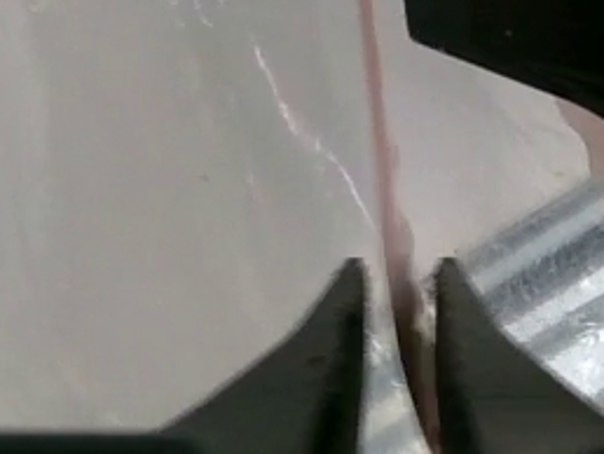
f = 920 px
[request] How far away does the spot at pixel (389, 230) sit from the point where this was shot?
[reply] 0.305m
[request] Please report the distance between the lens and the spot at pixel (204, 69).
[reply] 0.294m
[request] What's the as-the-crow-flies distance from the spot at pixel (385, 202) to the spot at pixel (499, 244)?
[reply] 0.042m
[request] What's the camera's distance to the spot at pixel (385, 202)?
[reply] 0.303m
[request] Given 0.22m, is the spot at pixel (499, 244) nearer the camera than that? Answer yes or no.
[reply] no
